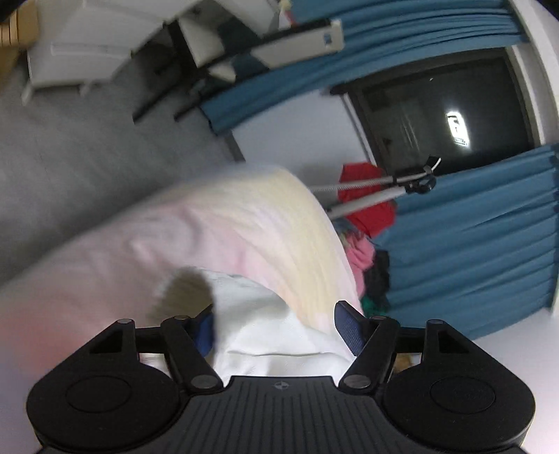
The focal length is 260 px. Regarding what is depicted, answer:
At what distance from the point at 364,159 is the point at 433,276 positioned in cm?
100.3

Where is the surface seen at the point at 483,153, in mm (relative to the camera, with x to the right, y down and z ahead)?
(1482, -663, 1394)

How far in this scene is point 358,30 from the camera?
1160mm

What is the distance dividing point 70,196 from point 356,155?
5.211 ft

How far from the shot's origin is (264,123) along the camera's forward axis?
1.631 m

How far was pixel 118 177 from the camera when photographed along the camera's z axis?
0.872 meters

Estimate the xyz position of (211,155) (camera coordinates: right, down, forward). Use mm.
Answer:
(-442, -556, 1551)

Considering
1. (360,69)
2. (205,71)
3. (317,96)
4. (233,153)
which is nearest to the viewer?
(205,71)

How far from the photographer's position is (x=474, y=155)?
1.424 metres

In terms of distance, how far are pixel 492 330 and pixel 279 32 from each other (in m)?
2.710

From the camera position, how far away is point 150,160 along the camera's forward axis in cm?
105.2

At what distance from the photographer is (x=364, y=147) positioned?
1564mm

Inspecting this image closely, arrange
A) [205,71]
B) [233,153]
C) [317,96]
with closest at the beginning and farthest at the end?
[205,71] → [317,96] → [233,153]

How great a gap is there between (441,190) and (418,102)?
25.25 inches

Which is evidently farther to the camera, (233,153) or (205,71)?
(233,153)

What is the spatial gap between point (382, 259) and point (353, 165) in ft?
2.156

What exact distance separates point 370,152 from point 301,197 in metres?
1.297

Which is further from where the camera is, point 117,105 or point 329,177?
point 329,177

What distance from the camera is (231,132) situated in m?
1.705

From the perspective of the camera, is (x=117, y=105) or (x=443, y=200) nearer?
(x=117, y=105)

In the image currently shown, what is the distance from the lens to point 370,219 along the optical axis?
1.343 metres

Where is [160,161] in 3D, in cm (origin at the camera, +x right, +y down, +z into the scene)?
(-58.2, -39.7, 112.2)

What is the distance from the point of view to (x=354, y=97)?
4.824 feet
